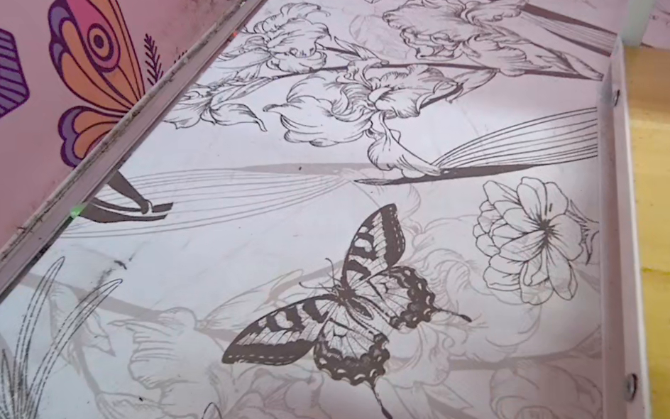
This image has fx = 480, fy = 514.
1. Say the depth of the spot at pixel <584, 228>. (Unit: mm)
189 mm
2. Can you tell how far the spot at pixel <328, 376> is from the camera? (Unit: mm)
170 mm
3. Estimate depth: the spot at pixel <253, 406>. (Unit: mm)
169 mm
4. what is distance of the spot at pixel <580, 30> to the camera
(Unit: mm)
276 mm
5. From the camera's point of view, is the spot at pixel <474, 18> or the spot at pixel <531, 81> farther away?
the spot at pixel <474, 18>
